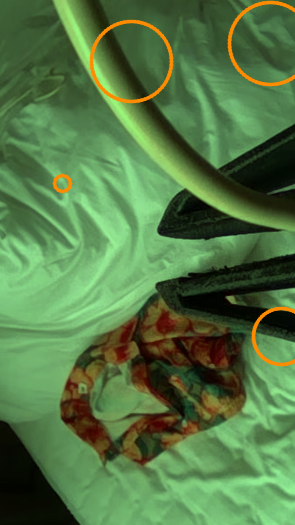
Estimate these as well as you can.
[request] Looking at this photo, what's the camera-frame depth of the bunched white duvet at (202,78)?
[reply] The camera is 0.890 m from the bunched white duvet at (202,78).
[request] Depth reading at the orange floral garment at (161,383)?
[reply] About 0.902 m.
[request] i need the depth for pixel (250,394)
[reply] Maybe 0.892 m.
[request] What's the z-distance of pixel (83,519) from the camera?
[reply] Close to 1.107 m.
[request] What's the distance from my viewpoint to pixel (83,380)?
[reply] 1.035 m, roughly.
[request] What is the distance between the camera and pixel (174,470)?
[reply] About 0.955 m from the camera.
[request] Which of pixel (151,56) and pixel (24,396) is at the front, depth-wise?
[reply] Pixel (151,56) is nearer the lens.
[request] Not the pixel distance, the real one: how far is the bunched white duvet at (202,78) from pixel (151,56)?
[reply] They're about 0.098 m apart.
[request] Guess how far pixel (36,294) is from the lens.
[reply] Its depth is about 0.962 m.
